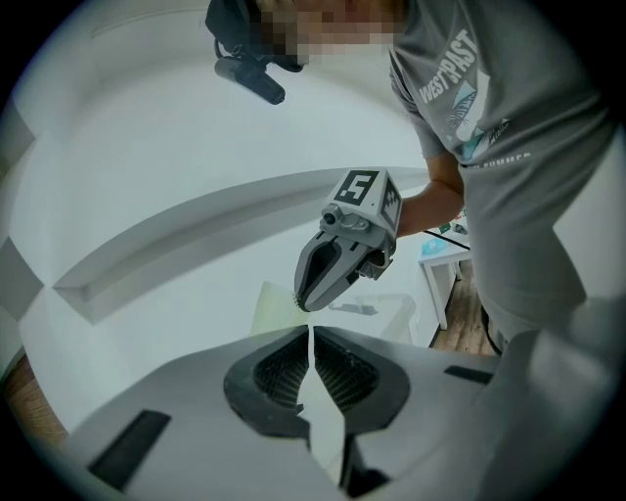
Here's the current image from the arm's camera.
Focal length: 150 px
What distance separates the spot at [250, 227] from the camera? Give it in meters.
Estimated at 0.548 meters.
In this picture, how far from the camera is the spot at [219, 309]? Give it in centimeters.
It's about 44.1 centimeters away.
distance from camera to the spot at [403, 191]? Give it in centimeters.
117.1 centimeters, roughly.
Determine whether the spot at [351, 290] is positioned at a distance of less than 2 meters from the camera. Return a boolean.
true
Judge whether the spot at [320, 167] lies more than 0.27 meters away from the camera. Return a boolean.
true
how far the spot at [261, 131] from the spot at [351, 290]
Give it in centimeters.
Approximately 80.6 centimeters.
